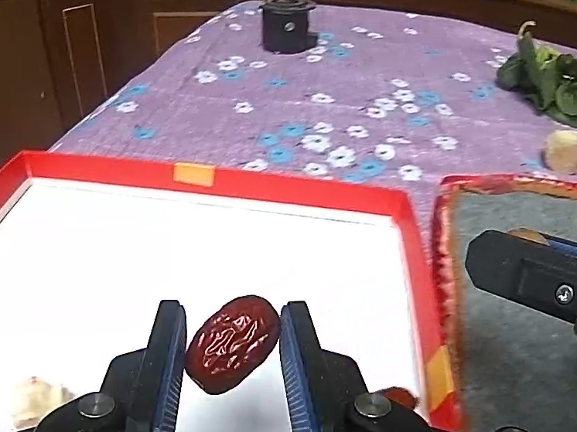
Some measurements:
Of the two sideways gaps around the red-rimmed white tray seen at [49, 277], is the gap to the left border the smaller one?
Yes.

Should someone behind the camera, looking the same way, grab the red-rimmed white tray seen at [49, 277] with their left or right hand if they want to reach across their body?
Right.

